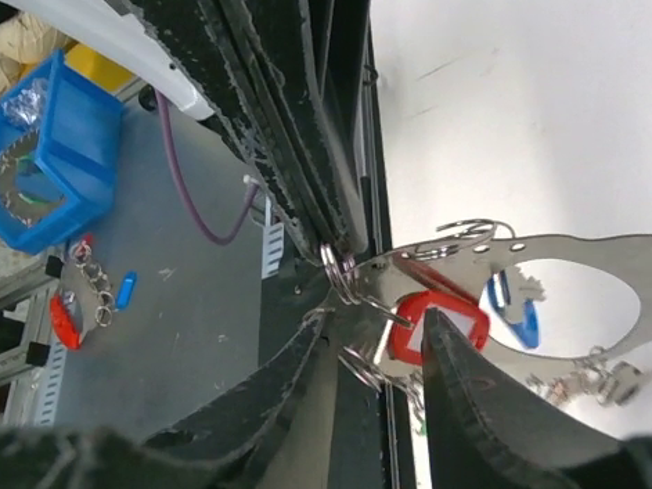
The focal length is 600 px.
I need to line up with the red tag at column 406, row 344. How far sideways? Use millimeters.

Close to 7mm right.

